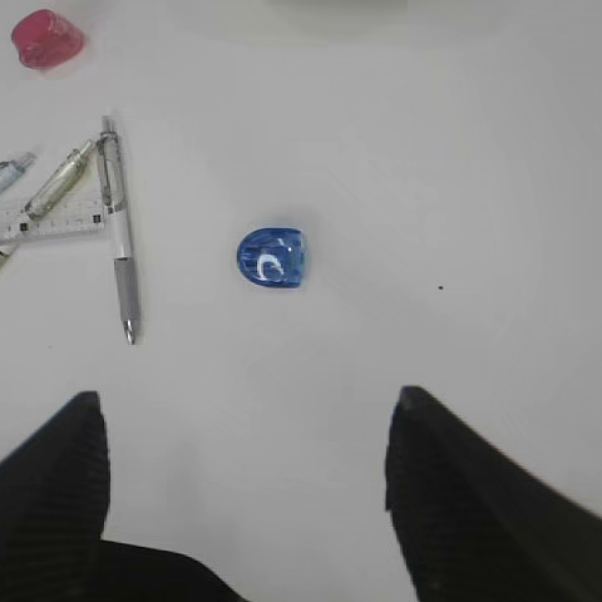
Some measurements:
Pick the item nearer the photo's left edge: the white pen at (109, 147) or the glossy blue oval pencil sharpener at (270, 256)? Format: JSON
=> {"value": "the white pen"}
If a vertical line swept across the image from right to left, which would it hit last: the white pen at (109, 147) or the glossy blue oval pencil sharpener at (270, 256)? Format: JSON
=> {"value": "the white pen"}
After mirroring the image top-to-bottom, which would appear higher, the white pen at (109, 147) or the glossy blue oval pencil sharpener at (270, 256)? Format: JSON
=> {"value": "the glossy blue oval pencil sharpener"}
